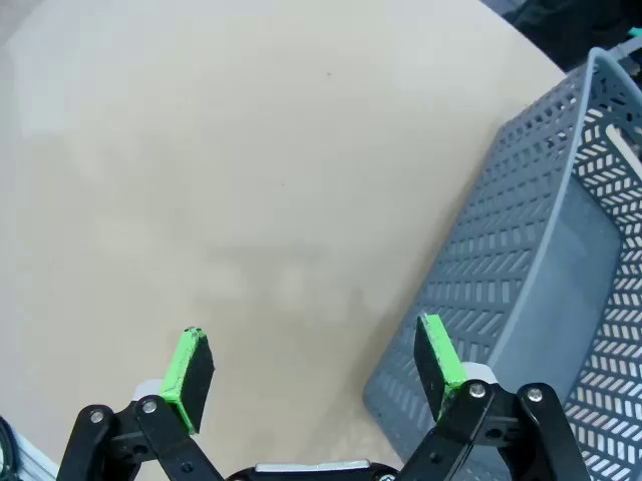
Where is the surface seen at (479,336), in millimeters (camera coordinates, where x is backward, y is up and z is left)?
(-155, -39, -74)

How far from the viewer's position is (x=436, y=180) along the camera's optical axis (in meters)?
0.270

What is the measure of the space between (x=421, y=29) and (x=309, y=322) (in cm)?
27.2

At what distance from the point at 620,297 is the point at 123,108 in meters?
0.481

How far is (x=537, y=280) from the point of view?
281 millimetres

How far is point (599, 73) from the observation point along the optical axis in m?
0.183

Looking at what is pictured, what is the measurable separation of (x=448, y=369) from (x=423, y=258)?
6.65 inches

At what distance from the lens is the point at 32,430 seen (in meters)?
0.201

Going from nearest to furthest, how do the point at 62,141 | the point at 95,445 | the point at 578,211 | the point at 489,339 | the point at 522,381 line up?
the point at 95,445, the point at 489,339, the point at 62,141, the point at 522,381, the point at 578,211

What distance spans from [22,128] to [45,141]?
3.4 cm

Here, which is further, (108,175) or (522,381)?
(522,381)

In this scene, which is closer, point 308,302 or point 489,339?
point 489,339

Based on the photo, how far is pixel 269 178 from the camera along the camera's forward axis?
0.249 metres

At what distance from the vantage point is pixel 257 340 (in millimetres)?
239

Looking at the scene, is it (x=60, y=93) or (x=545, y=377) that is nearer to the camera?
(x=60, y=93)

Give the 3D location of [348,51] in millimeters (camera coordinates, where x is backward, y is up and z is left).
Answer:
(-267, 163, -23)

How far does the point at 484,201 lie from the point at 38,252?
327 mm

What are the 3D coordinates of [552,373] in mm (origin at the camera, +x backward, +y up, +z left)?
(-276, -113, -214)

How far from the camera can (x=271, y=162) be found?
0.250 metres

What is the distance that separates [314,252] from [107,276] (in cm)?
14.7

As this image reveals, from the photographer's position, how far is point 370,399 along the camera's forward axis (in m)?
0.230

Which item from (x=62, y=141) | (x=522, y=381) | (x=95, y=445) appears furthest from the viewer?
(x=522, y=381)

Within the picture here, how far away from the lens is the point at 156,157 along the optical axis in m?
0.236
